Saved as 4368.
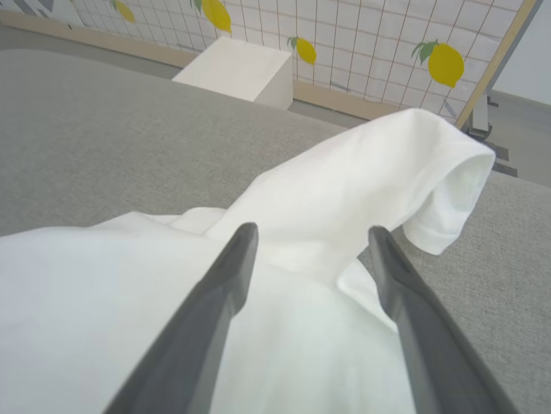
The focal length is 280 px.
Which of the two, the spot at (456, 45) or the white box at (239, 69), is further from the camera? The white box at (239, 69) sits farther back.
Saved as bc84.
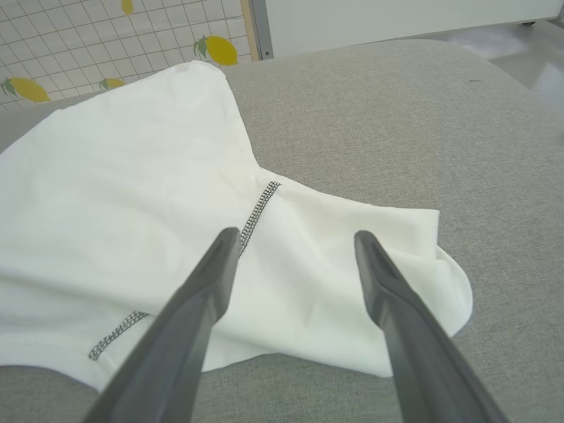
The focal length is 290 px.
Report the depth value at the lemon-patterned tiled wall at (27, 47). About 75.1 centimeters from the camera.
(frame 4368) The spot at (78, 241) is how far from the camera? Looks like 18.7 centimeters.
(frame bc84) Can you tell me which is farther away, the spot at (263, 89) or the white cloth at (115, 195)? Farther: the spot at (263, 89)
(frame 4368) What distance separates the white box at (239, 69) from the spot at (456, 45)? roughly 48.5 centimeters
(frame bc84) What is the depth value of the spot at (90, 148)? I'd say 25.9 centimeters.
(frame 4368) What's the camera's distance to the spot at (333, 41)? That's 65.8 centimeters.
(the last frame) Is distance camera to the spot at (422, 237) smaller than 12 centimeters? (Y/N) N
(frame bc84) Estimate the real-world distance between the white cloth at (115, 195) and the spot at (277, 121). They're about 16.1 centimeters apart.
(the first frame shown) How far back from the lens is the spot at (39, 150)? Its depth is about 26.0 centimeters.
